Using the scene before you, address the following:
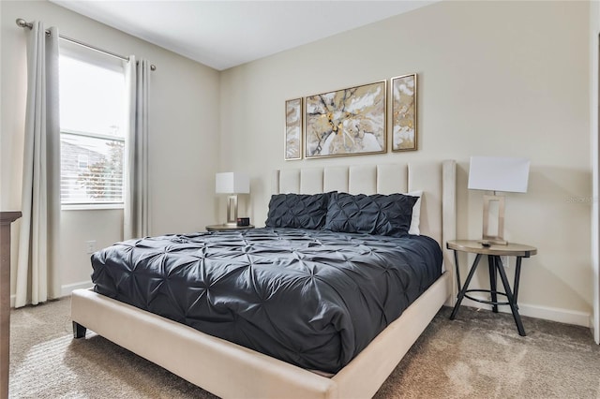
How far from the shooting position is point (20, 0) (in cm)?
275

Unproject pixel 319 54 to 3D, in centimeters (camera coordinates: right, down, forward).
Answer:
(22, -163, 366)

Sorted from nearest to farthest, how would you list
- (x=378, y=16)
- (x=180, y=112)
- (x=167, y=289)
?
(x=167, y=289) → (x=378, y=16) → (x=180, y=112)

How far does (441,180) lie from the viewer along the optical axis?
2.82m

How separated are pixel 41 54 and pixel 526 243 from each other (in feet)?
14.1

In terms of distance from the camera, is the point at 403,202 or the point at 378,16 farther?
the point at 378,16

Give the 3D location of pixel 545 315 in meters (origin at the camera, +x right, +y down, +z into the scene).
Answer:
(1.86, 0.88, 2.47)

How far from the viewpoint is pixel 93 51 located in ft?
10.6

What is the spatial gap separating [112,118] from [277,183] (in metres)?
1.88

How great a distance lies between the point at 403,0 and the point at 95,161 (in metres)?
3.32

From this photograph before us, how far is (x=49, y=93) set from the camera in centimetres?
287

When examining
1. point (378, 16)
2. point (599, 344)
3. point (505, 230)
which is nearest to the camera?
point (599, 344)

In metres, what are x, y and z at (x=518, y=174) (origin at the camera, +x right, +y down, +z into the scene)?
(1.56, -0.18, 2.32)

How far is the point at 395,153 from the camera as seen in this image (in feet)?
10.3

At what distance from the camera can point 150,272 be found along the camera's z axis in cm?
167

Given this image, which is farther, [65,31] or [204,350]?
[65,31]

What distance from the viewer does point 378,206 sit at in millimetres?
2713

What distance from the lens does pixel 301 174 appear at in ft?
11.9

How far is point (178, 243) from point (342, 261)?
1.14 m

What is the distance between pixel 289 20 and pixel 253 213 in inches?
87.8

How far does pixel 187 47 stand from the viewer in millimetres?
3848

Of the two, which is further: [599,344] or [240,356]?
[599,344]

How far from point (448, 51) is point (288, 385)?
295 centimetres
